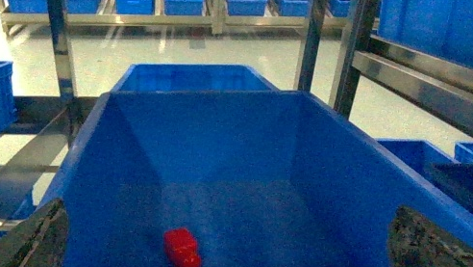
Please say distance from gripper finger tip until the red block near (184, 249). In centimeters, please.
Roughly 39.7cm.
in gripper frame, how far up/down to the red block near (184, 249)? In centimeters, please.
30.1cm down.
